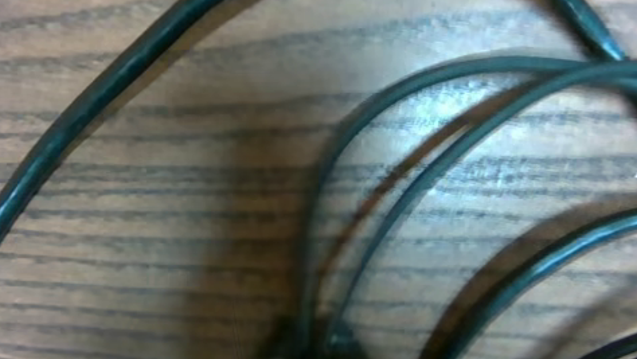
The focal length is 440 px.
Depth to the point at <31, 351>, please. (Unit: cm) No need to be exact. 10 cm.
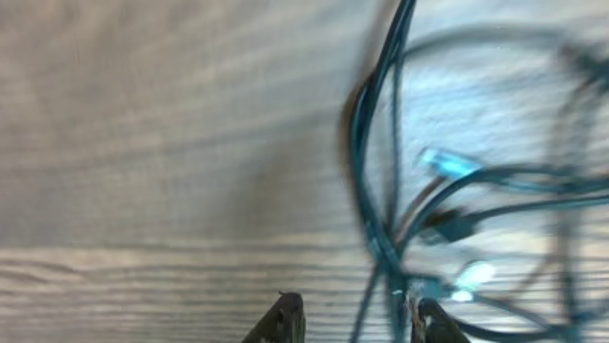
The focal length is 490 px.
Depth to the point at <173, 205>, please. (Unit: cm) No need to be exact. 26 cm.
